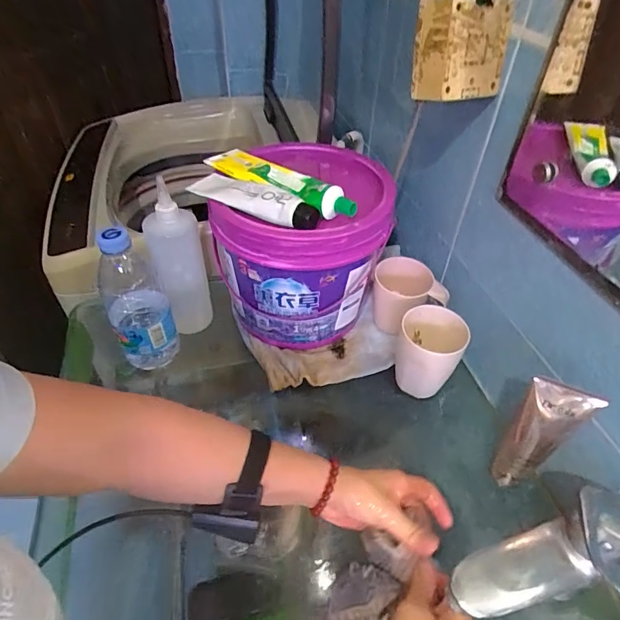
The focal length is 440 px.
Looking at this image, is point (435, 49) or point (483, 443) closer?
point (435, 49)

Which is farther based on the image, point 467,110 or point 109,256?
point 467,110

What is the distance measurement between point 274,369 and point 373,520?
23.7 cm

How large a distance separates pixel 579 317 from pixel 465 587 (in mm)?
256

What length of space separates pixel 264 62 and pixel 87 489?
1.468 metres

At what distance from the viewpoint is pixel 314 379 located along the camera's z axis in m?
0.564

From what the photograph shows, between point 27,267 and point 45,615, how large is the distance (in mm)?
882

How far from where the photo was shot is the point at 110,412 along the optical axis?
0.362 meters

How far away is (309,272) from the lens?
1.622 feet

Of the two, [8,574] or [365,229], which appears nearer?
[8,574]

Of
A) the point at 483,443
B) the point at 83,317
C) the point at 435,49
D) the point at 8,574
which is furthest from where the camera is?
the point at 83,317

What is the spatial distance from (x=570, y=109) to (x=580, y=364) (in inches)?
41.43

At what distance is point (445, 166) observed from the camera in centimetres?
59.4

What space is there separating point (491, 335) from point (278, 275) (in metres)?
0.277

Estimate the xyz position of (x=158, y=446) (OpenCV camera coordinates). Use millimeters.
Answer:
(-130, 117, 372)

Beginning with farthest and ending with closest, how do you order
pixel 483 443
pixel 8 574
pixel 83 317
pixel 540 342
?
pixel 83 317
pixel 483 443
pixel 540 342
pixel 8 574

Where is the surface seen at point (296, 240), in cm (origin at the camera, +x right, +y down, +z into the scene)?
(-1.4, -7.3, 45.7)

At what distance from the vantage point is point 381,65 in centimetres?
101.1

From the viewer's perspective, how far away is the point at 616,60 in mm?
1045

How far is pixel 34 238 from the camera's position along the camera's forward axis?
94.9cm

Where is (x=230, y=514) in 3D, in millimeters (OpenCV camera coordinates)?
(-78, 201, 429)

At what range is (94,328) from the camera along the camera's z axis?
0.711m

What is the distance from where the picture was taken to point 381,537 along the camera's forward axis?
1.408 ft
